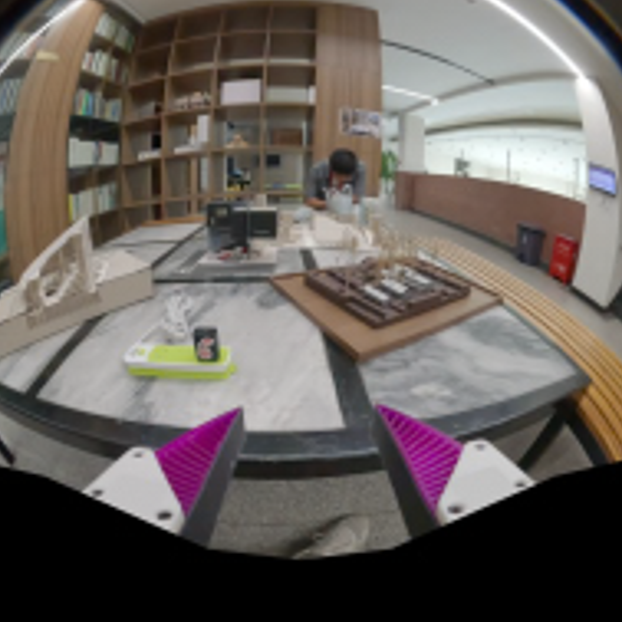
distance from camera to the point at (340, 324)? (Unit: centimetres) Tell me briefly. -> Close to 62.3 cm.
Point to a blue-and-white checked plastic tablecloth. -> The camera can't see the blue-and-white checked plastic tablecloth from here.
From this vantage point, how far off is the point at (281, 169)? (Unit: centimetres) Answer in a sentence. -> The point at (281, 169) sits about 615.5 cm away.
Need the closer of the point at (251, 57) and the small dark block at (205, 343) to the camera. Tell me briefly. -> Looks like the small dark block at (205, 343).
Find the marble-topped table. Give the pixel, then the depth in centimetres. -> (294, 353), 52.7 cm
